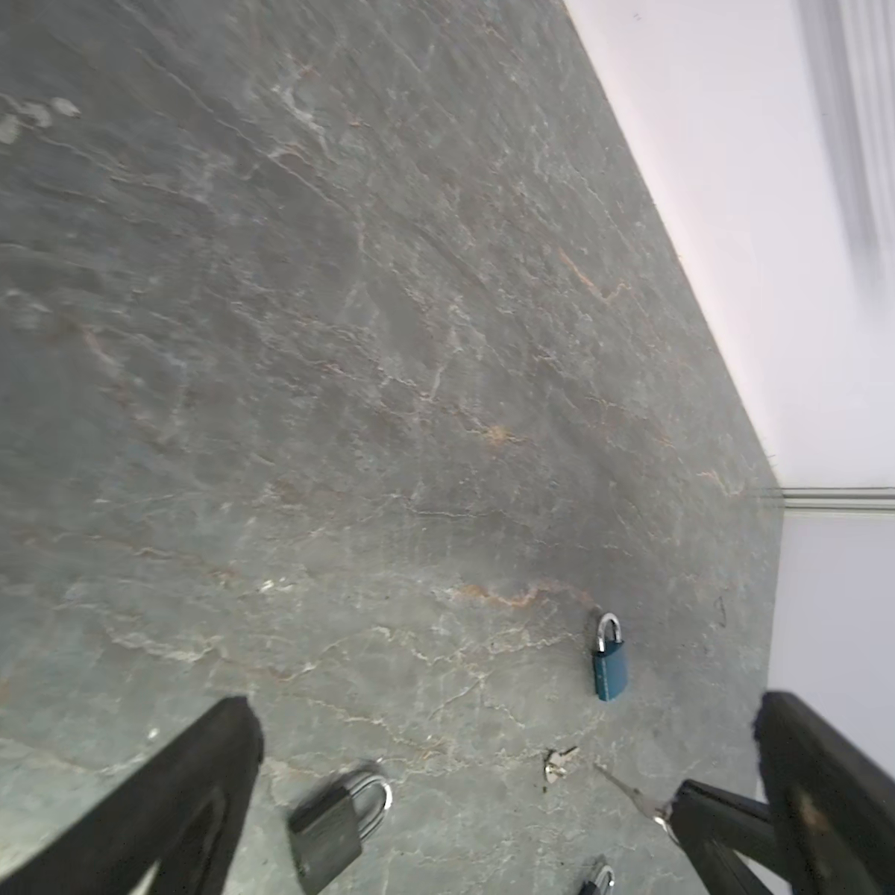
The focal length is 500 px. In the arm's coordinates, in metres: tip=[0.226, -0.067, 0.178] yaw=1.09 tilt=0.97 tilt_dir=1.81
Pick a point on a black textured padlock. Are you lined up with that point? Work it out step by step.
Black textured padlock: pixel (331, 831)
Going straight down, the gripper lands at: (186, 605)
Offset right in the image ≈ 0.064 m
Offset up in the image ≈ -0.104 m
Image right, in the arm's axes = (cos(yaw), sin(yaw)) = (cos(1.09), sin(1.09)) = (0.462, 0.887)
Image up, in the arm's axes = (-sin(yaw), cos(yaw)) = (-0.887, 0.462)
Move = offset right * image right + offset up * image up = 0.064 * (0.462, 0.887) + (-0.104) * (-0.887, 0.462) = (0.122, 0.009) m
Target = tip + move = (0.226, -0.067) + (0.122, 0.009) = (0.348, -0.058) m
Length of the move = sqrt(0.122^2 + 0.009^2) = 0.122 m
Lined up (within 0.02 m)? 0.122 >= 0.02, so no
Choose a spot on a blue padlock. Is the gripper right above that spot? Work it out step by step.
Blue padlock: pixel (609, 657)
Going straight down, the gripper lands at: (186, 605)
Offset right in the image ≈ 0.314 m
Offset up in the image ≈ -0.082 m
Image right, in the arm's axes = (cos(yaw), sin(yaw)) = (cos(1.09), sin(1.09)) = (0.462, 0.887)
Image up, in the arm's axes = (-sin(yaw), cos(yaw)) = (-0.887, 0.462)
Move = offset right * image right + offset up * image up = 0.314 * (0.462, 0.887) + (-0.082) * (-0.887, 0.462) = (0.218, 0.241) m
Target = tip + move = (0.226, -0.067) + (0.218, 0.241) = (0.444, 0.174) m
Length of the move = sqrt(0.218^2 + 0.241^2) = 0.325 m
Lined up (within 0.02 m)? 0.325 >= 0.02, so no
